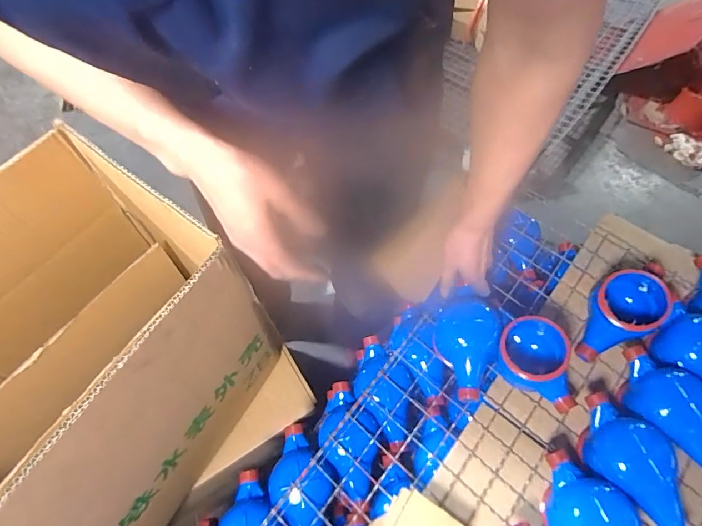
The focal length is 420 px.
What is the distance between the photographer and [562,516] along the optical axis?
0.458m

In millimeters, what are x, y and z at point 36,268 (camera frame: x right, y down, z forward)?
(-388, 7, 521)

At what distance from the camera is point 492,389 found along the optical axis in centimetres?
56.9

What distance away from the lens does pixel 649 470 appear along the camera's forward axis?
0.445m

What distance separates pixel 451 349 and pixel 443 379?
0.070 metres

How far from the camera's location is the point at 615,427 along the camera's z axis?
0.476m

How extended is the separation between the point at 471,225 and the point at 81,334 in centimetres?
51.1

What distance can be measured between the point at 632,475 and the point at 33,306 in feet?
2.417

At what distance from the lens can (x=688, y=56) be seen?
1459mm

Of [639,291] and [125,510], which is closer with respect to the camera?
[125,510]

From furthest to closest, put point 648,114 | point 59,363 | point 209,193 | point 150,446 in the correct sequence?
point 648,114
point 59,363
point 150,446
point 209,193

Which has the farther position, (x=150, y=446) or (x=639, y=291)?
(x=639, y=291)

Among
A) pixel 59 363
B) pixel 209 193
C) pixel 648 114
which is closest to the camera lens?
pixel 209 193

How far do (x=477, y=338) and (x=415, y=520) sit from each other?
223mm

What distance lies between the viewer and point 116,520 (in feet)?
1.568

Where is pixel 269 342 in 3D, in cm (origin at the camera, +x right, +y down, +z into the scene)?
(-12.9, 12.5, 66.6)

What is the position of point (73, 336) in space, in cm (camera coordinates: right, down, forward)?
(-35.6, 9.4, 54.0)

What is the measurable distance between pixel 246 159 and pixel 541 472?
1.628 ft

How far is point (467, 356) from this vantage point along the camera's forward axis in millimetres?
522

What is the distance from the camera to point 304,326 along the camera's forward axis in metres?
1.112

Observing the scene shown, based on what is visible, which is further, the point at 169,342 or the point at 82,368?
the point at 82,368

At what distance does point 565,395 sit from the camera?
1.654 ft

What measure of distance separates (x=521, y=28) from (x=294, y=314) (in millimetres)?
923
